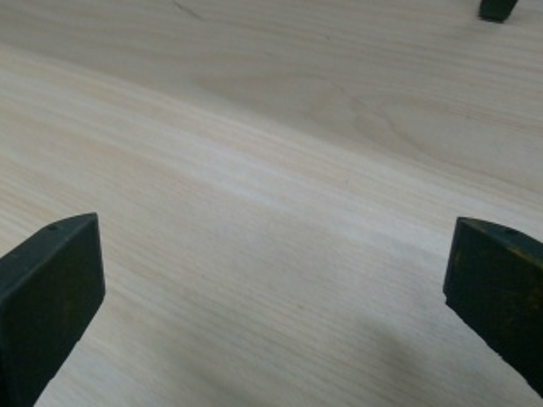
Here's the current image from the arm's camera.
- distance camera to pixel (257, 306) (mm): 169
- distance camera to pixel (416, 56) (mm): 267
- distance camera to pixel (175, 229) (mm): 191
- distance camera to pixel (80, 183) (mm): 209
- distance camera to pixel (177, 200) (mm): 201
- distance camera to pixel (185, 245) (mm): 186
